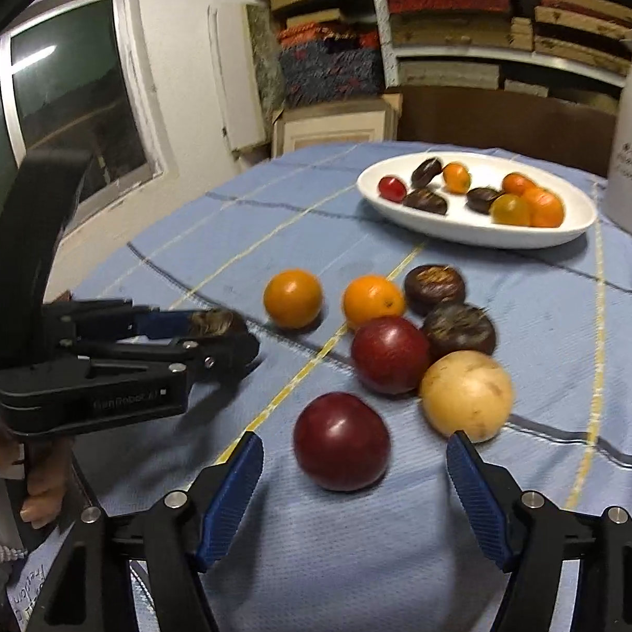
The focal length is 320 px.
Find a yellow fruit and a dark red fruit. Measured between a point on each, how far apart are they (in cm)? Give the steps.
Yellow fruit: pixel (467, 395), depth: about 12.4 cm
Dark red fruit: pixel (341, 441), depth: about 11.1 cm
Difference across the image: about 5.2 cm
Depth difference = 12.4 - 11.1 = 1.3 cm
Total distance = sqrt(difference across the image^2 + depth difference^2) = sqrt(5.2^2 + 1.3^2) = 5.4 cm
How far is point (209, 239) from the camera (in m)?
0.335
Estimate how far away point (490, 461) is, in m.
0.129
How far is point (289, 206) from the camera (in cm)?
36.5
